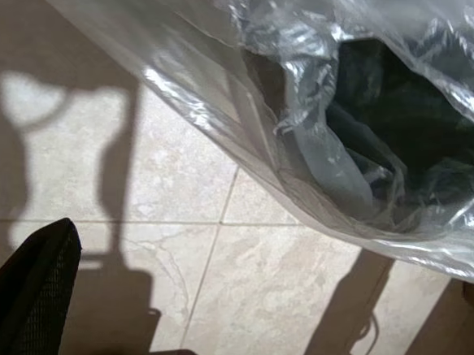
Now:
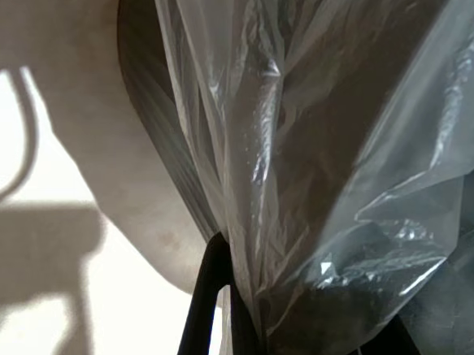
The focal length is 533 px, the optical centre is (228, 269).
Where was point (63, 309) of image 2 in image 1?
[118, 111]
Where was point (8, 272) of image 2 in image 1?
[84, 61]
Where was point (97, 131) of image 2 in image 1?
out of view
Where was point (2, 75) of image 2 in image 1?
out of view
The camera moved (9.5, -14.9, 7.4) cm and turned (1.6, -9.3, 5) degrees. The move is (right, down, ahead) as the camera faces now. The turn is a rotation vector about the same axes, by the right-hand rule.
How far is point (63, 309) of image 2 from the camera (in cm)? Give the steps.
Same point in image 1: (118, 111)
Lens distortion: small
Without the rotation = (118, 111) rotated by (-1.6, 9.3, -5) degrees = (194, 136)
Shift in y = 136 - 309 = -173 px
Pixels from centre = 136 - 269 = -133 px
Depth = (focal length × move down - pixels from centre × move ahead) / shift = (533 × (-14.9) - (-133) × 7.4) / (-173) = (-7941.7 - (-984.2)) / (-173) = -6957.5 / (-173) = 40.2 cm
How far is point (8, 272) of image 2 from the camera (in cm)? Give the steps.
Same point in image 1: (84, 61)
Lens distortion: small
Without the rotation = (84, 61) rotated by (-1.6, 9.3, -5) degrees = (159, 93)
Shift in y = 93 - 272 = -179 px
Pixels from centre = 93 - 269 = -176 px
Depth = (focal length × move down - pixels from centre × move ahead) / shift = (533 × (-14.9) - (-176) × 7.4) / (-179) = (-7941.7 - (-1302.4)) / (-179) = -6639.3 / (-179) = 37.1 cm
